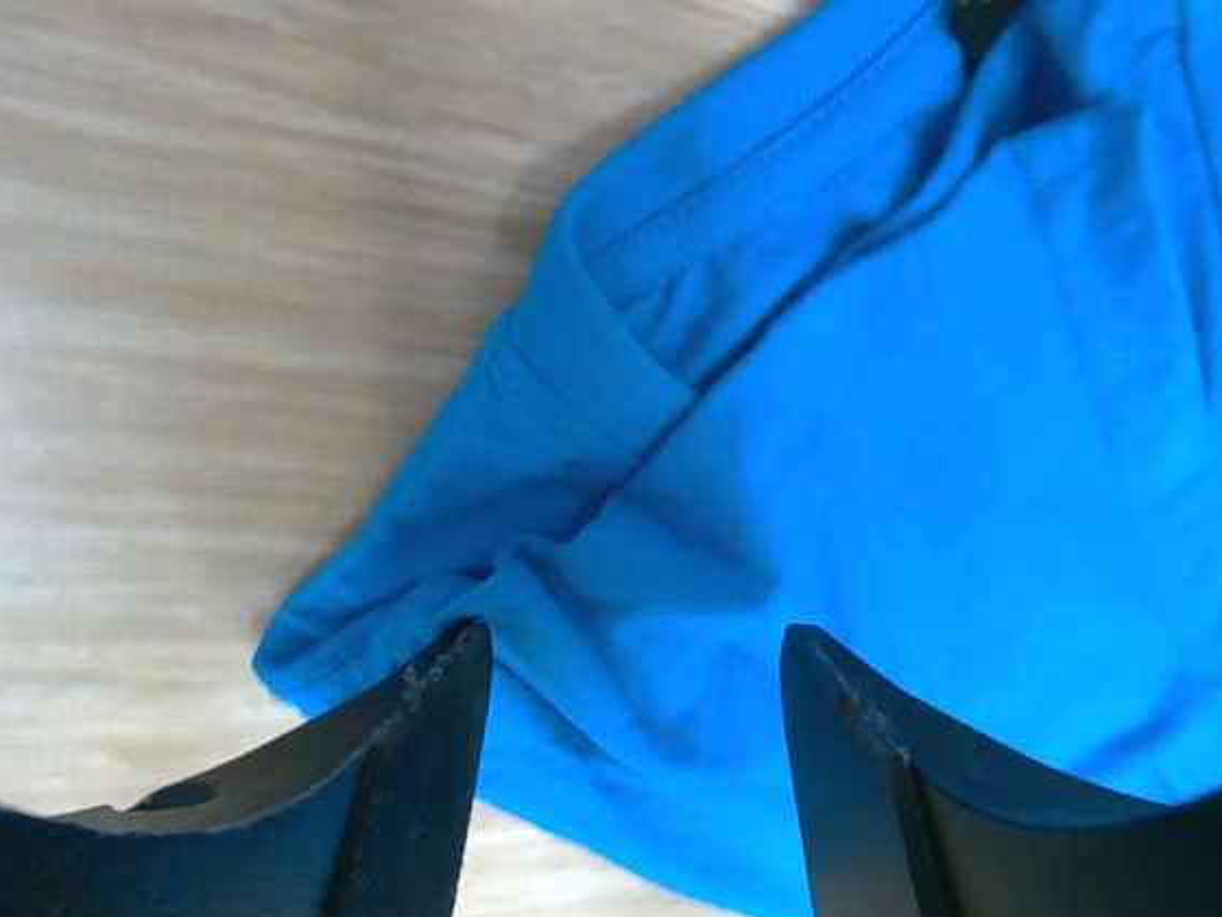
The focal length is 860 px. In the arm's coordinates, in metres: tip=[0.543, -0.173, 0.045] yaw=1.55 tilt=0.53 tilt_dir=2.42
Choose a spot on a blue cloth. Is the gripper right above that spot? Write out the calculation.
Blue cloth: pixel (924, 361)
Going straight down, the gripper lands at: (640, 631)
Offset right in the picture ≈ 0.053 m
Offset up in the picture ≈ 0.042 m
Picture right, in the arm's axes = (cos(yaw), sin(yaw)) = (cos(1.55), sin(1.55)) = (0.021, 1.000)
Picture up, in the arm's axes = (-sin(yaw), cos(yaw)) = (-1.000, 0.021)
Move = offset right · picture right + offset up · picture up = 0.053 · (0.021, 1.000) + 0.042 · (-1.000, 0.021) = (-0.041, 0.054) m
Target = tip + move = (0.543, -0.173) + (-0.041, 0.054) = (0.502, -0.119) m
Length of the move = √((-0.041)² + 0.054²) = 0.068 m
Lined up (within 0.02 m)? 0.068 ≥ 0.02, so no
